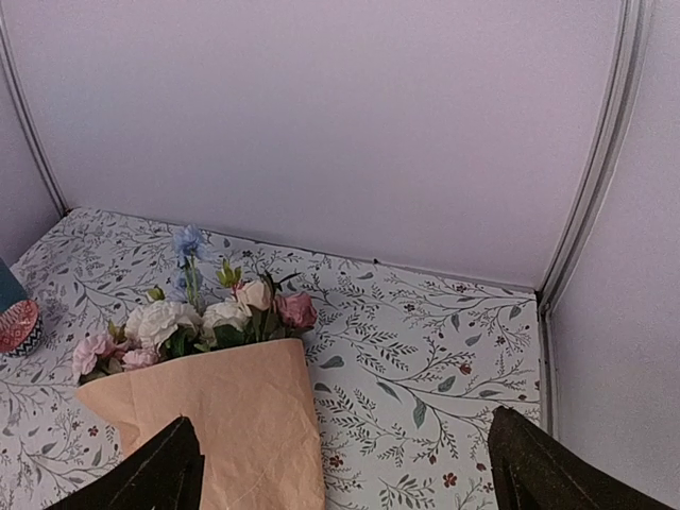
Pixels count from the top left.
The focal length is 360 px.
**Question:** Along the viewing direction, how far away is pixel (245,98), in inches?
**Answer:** 19.5 in

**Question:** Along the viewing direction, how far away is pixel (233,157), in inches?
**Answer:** 22.5 in

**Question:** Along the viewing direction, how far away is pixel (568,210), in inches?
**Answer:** 17.8 in

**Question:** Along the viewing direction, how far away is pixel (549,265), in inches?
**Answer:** 20.3 in

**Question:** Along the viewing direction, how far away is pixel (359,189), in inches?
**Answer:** 21.3 in

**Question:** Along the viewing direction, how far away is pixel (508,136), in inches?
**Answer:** 16.5 in

